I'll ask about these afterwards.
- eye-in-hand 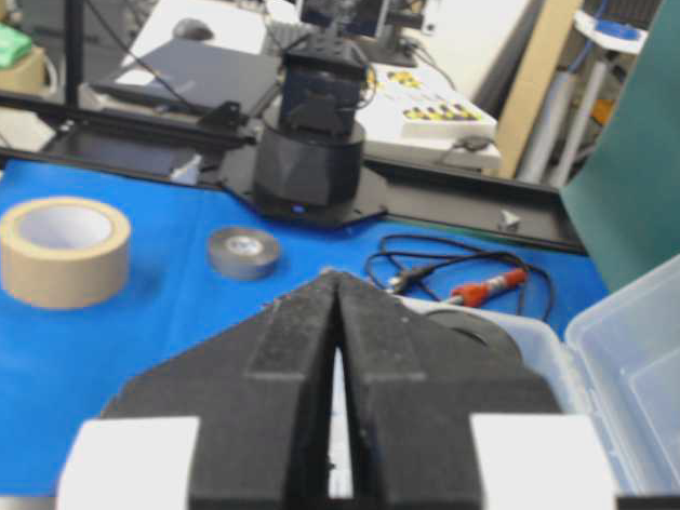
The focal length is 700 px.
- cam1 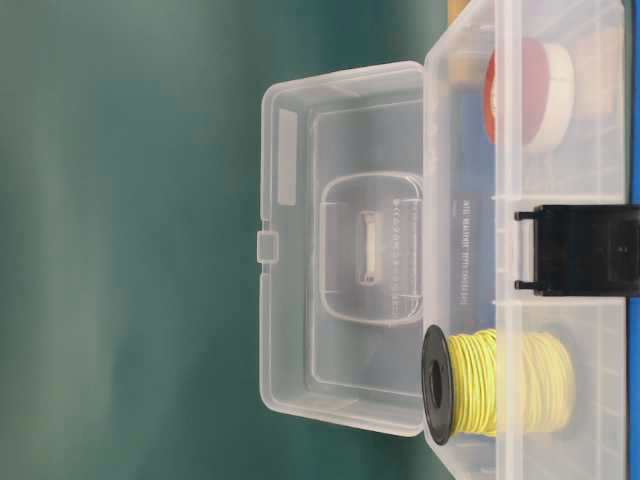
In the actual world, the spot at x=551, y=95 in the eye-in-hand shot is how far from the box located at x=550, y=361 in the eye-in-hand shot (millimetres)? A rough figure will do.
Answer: 2392
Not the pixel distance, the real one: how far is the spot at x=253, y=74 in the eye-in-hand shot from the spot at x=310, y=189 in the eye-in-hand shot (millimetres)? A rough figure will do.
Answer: 554
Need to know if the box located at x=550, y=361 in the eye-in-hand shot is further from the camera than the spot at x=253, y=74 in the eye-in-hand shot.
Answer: Nope.
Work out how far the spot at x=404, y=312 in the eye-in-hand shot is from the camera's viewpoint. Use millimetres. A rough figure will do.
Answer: 115
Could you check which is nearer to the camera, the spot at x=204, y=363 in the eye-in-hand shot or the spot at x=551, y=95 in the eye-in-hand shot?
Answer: spot at x=204, y=363 in the eye-in-hand shot
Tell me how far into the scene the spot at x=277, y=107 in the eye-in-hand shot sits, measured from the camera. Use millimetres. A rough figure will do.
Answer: 789
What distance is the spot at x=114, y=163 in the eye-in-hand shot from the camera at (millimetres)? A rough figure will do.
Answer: 822
